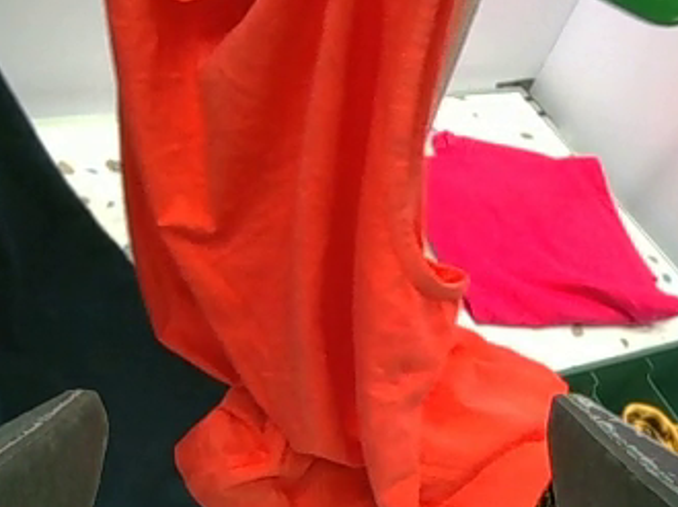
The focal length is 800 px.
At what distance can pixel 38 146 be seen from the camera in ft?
1.766

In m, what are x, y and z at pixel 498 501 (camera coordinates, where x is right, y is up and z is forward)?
(0.091, -0.143, 0.451)

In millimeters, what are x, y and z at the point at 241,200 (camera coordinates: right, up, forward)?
(-48, 26, 402)

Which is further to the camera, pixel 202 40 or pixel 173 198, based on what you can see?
pixel 173 198

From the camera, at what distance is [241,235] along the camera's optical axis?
417 mm

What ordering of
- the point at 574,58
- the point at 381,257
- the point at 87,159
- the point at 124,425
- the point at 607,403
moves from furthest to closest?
the point at 574,58 → the point at 87,159 → the point at 607,403 → the point at 124,425 → the point at 381,257

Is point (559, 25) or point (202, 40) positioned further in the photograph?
point (559, 25)

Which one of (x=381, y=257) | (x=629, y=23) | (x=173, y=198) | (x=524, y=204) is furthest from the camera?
(x=629, y=23)

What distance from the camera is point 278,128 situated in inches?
14.56

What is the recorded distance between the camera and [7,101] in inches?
20.06

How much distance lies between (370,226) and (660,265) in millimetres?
583

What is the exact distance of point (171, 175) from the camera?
16.33 inches

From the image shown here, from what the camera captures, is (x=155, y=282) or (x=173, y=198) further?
(x=155, y=282)

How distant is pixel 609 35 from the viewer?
3.093 feet

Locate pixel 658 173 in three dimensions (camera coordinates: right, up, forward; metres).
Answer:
(0.366, 0.092, 0.905)

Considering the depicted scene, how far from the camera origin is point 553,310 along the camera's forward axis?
722mm

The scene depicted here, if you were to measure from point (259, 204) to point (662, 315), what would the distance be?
495 millimetres

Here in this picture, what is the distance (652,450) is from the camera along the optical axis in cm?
10.9

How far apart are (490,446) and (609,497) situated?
38.0 centimetres

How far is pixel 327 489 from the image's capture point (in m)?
0.518

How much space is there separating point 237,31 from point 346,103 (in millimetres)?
58

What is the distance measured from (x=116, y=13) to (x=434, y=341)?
217 mm

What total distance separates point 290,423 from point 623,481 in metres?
0.370
